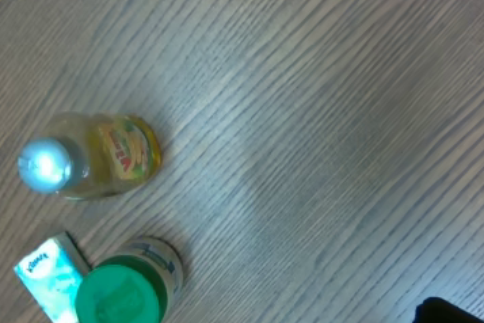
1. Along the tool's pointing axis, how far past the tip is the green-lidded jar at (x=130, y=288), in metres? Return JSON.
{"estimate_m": 0.180}
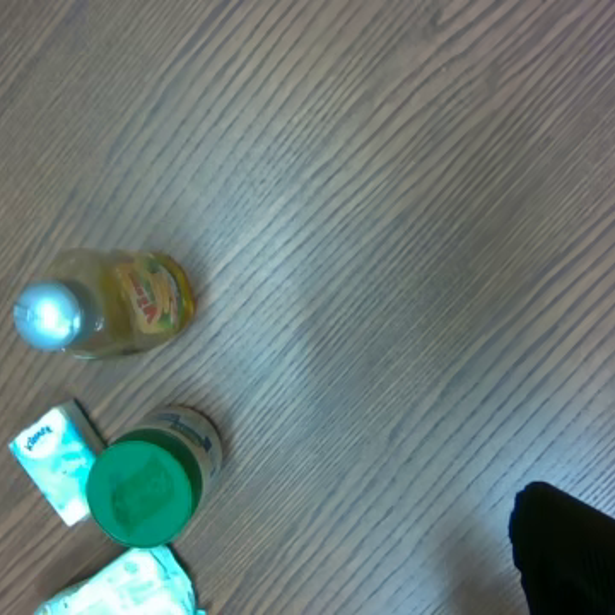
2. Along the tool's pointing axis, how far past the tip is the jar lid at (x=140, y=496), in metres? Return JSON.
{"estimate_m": 0.177}
